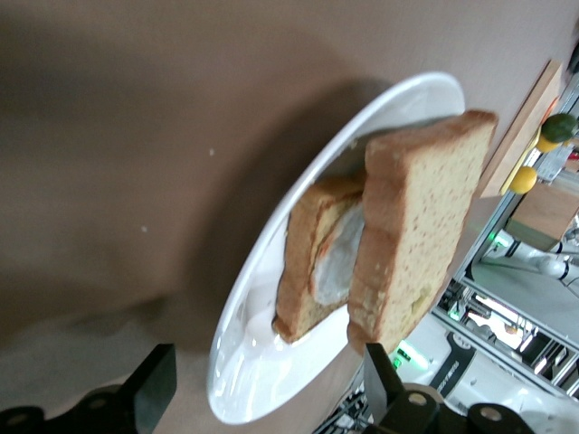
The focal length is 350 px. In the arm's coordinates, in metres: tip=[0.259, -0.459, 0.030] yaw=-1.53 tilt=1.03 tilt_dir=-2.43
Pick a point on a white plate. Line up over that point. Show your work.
White plate: at (258, 371)
Going straight down, the gripper lands at: (237, 321)
Error right in the image: about 0.001 m
Error up in the image: about -0.056 m
Image right, in the arm's axes = (cos(yaw), sin(yaw)) = (cos(-1.53), sin(-1.53)) = (0.041, -0.999)
Image up, in the arm's axes = (-sin(yaw), cos(yaw)) = (0.999, 0.041)
Move = error right * image right + error up * image up = 0.001 * (0.041, -0.999) + (-0.056) * (0.999, 0.041) = (-0.056, -0.003) m
Goal = tip + move = (0.259, -0.459) + (-0.056, -0.003) = (0.203, -0.462) m
Length of the move = sqrt((-0.056)^2 + (-0.003)^2) = 0.056 m
Already lined up (within 0.02 m)? 0.056 >= 0.02, so no
